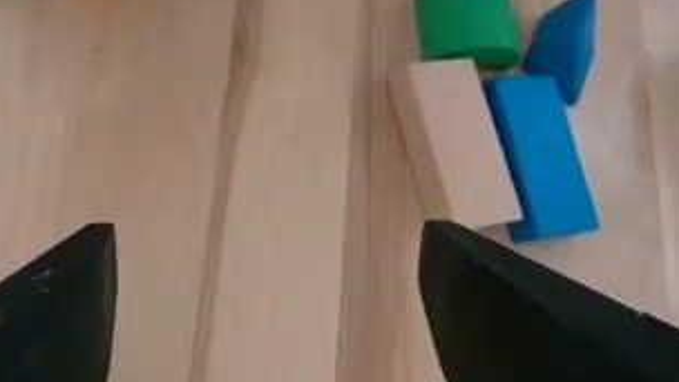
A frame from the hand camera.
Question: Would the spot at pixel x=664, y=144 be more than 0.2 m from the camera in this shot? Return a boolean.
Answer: true

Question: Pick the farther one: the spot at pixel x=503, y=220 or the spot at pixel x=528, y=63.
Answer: spot at pixel x=528, y=63

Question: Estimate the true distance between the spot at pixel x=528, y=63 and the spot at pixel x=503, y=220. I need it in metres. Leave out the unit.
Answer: 0.078

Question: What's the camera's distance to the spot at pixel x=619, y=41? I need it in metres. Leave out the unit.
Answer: 0.338

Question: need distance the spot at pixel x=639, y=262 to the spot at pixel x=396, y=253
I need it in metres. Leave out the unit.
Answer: 0.109

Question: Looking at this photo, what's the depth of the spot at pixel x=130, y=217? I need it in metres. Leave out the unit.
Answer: 0.213

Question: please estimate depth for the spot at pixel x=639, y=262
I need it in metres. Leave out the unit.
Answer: 0.309

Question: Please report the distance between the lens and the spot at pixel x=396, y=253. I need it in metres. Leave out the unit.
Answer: 0.256

